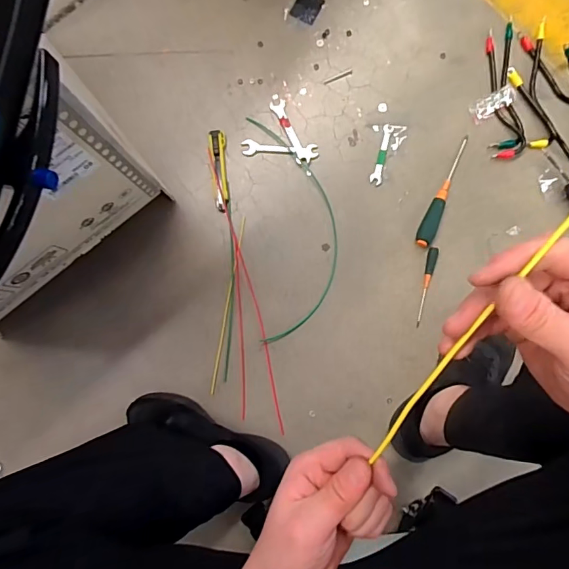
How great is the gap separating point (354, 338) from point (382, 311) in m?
0.072

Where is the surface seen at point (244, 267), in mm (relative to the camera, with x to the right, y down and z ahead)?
(-77, -32, 841)

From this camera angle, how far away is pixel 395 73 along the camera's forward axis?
0.865 m

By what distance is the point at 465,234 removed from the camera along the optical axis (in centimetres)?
82.0

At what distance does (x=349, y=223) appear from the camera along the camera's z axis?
83.1cm

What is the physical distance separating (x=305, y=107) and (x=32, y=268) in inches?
22.38

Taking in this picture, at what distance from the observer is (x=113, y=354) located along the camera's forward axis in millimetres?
845

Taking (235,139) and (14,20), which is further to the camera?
(235,139)

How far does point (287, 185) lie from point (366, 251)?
200 millimetres

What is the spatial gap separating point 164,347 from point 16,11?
1.948 ft

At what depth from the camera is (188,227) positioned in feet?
2.773

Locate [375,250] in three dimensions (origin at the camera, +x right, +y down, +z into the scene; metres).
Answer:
(0.171, -0.064, 0.822)

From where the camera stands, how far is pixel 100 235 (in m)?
0.759

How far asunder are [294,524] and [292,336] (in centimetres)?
51.8

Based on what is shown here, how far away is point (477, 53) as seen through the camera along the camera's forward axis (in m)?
0.849

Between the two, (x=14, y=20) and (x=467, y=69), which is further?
(x=467, y=69)

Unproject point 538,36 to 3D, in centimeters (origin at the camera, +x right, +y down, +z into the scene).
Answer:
(48.2, -47.0, 83.4)

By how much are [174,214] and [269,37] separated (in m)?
0.403

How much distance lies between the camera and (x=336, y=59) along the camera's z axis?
0.868 m

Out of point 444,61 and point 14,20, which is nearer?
point 14,20

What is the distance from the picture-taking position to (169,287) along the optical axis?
33.38 inches
